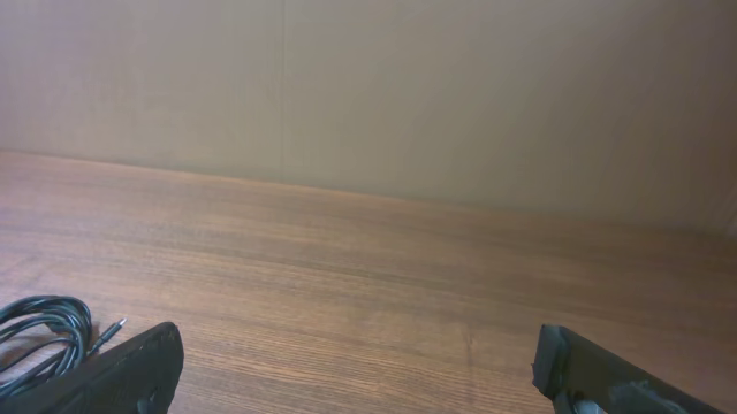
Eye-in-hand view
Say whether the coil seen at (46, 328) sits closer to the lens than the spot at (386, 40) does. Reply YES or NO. YES
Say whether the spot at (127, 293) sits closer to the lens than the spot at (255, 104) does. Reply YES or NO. YES
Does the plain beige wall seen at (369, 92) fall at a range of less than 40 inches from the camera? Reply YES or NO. YES
